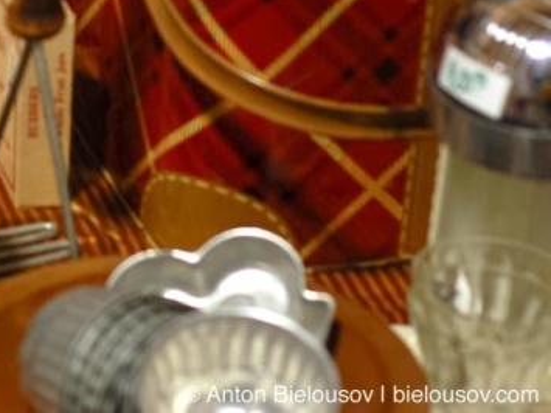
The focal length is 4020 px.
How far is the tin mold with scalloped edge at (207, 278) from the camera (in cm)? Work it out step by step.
Opposite edges: (115, 268), (334, 322)
True size ≈ 9.1 cm
Size in pixels = √((334 - 115)² + (322 - 268)²) = 226 px
Depth = focal length · true size / size in pixels = 4020 · 9.1 / 226 = 161.9 cm
